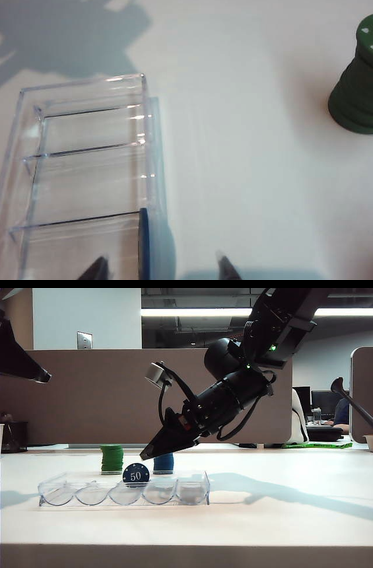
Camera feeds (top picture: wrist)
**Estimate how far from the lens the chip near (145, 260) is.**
The chip near (145, 260) sits about 0.130m away.

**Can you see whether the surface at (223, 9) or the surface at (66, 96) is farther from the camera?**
That's the surface at (223, 9).

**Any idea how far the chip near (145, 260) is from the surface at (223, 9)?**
Close to 0.200m.

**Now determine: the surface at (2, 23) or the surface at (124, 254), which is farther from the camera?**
That's the surface at (2, 23).

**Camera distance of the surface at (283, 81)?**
I'd estimate 0.199m.

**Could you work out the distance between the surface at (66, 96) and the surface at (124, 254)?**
0.114m or so.

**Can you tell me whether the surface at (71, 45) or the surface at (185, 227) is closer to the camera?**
Closer: the surface at (185, 227)

